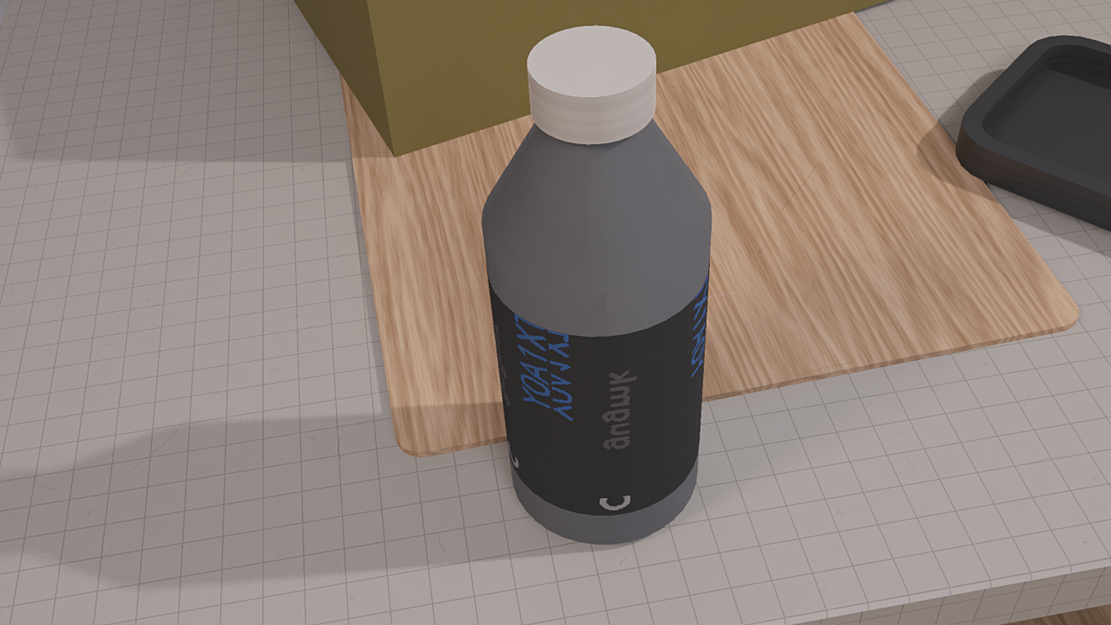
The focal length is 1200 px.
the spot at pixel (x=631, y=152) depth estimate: 11 in
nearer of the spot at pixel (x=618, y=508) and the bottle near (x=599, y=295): The bottle near (x=599, y=295)
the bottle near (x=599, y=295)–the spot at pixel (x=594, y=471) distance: 3 in
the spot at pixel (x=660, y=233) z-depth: 11 in
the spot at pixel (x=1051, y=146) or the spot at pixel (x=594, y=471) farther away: The spot at pixel (x=1051, y=146)
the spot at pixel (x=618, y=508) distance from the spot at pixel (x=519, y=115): 9 in
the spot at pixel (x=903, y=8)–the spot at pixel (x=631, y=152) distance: 14 in
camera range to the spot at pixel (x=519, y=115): 21 in
